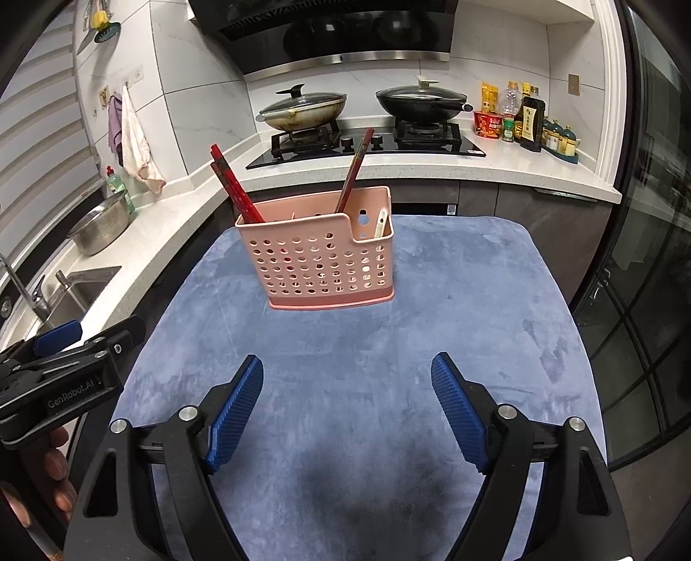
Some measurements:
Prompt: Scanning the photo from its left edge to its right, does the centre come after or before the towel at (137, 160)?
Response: after

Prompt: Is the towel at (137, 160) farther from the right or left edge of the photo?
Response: right

